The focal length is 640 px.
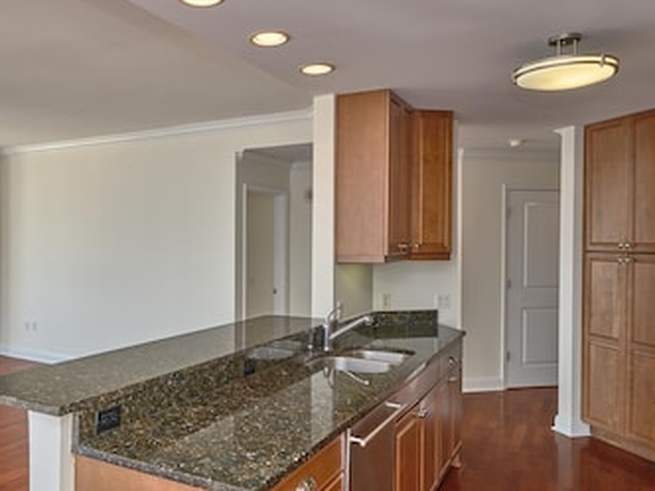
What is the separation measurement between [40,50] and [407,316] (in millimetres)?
2906

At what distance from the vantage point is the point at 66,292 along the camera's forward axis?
683 cm

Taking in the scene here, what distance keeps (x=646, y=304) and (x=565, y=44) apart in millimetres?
2153

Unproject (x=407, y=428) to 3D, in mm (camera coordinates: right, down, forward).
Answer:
(334, 796, 2785)

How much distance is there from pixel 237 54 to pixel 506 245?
427 centimetres

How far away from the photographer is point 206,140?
6132 millimetres

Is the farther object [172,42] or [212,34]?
[172,42]

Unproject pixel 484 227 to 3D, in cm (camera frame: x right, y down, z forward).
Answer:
(145, -15, 647)

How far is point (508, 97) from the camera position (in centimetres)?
404

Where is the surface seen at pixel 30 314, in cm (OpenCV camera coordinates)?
(-351, 81, 709)

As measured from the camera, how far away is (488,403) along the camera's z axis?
5920mm

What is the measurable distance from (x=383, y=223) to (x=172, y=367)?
179 cm

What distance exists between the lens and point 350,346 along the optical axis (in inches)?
145

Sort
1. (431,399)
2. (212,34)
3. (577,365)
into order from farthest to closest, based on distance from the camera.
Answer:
(577,365)
(431,399)
(212,34)

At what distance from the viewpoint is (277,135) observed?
19.0 feet

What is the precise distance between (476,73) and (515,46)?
47 centimetres

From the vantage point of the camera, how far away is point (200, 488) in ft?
4.91

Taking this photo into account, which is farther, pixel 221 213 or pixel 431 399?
pixel 221 213

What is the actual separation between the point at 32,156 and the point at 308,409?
20.2ft

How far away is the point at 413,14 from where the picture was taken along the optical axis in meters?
2.58

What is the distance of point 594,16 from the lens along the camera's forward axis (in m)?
2.70

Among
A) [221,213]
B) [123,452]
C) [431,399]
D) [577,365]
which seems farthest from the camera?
[221,213]

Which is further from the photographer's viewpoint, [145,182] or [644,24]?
[145,182]
